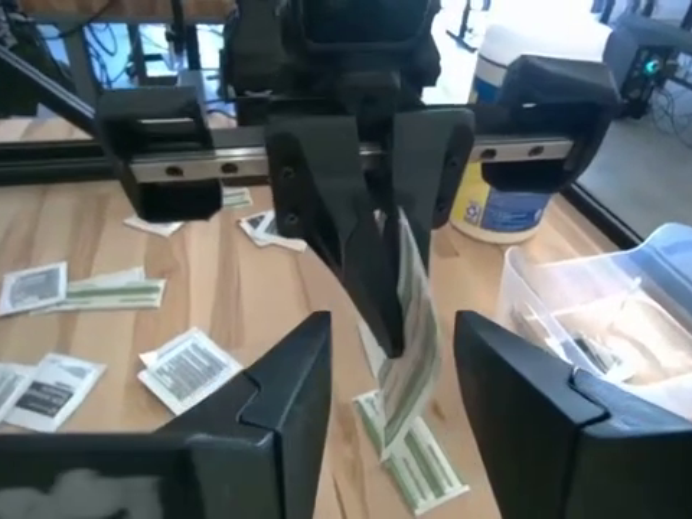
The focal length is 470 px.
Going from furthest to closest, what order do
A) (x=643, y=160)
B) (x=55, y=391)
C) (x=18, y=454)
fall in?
(x=643, y=160), (x=55, y=391), (x=18, y=454)

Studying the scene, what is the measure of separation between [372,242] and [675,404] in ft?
0.908

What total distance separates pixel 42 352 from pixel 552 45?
465mm

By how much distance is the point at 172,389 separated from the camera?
33.3cm

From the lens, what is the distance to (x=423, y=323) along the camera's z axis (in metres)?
0.128

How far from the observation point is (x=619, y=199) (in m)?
2.237

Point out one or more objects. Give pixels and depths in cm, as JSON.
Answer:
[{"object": "narrow greenish-white strip packet", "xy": [408, 361], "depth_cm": 13.4}]

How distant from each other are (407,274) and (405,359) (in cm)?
2.5

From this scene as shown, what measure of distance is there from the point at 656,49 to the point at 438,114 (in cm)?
352.7

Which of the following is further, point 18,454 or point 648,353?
point 648,353

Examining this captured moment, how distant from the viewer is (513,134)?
0.607ft

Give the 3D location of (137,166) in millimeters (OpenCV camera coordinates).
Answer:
(-74, -33, 168)

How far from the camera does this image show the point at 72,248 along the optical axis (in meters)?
0.450

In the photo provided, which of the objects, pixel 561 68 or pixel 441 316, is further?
pixel 441 316

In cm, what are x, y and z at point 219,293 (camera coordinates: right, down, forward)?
(-11.0, 3.0, 41.4)

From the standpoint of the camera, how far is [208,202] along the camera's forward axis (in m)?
0.198

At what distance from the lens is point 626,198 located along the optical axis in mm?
2252

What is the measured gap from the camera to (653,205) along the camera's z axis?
7.233ft
